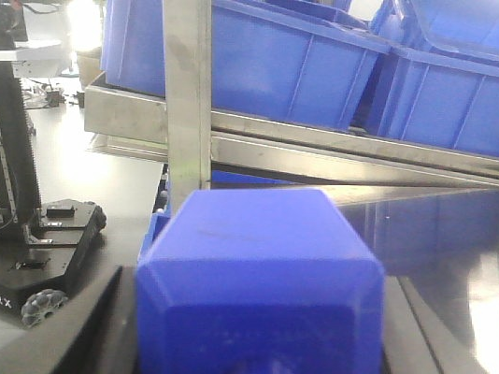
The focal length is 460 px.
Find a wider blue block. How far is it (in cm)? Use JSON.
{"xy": [257, 280], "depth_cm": 7.5}
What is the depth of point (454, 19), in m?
0.972
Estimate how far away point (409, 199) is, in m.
0.702
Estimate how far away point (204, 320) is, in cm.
7.4
